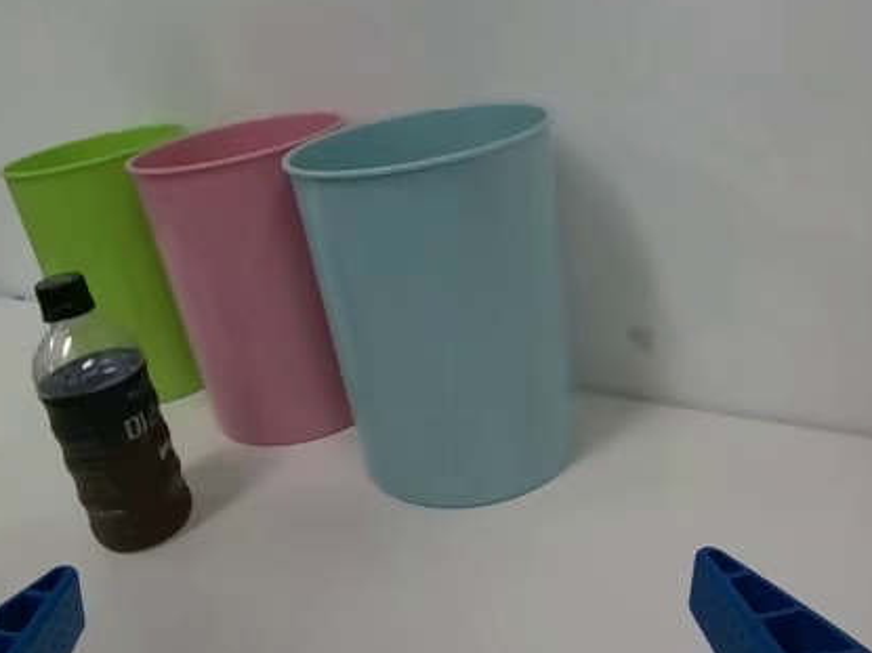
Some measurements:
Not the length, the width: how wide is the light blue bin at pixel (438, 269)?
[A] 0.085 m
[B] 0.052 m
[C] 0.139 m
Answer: C
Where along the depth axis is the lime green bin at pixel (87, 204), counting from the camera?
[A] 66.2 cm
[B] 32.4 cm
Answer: A
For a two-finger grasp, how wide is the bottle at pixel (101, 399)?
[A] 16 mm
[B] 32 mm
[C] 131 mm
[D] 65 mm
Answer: D
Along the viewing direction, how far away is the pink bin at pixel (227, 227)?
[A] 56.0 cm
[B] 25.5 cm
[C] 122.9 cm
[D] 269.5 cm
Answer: A
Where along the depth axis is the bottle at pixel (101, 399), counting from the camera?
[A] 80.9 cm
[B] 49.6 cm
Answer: B
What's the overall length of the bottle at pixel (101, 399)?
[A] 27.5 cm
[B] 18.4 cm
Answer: B
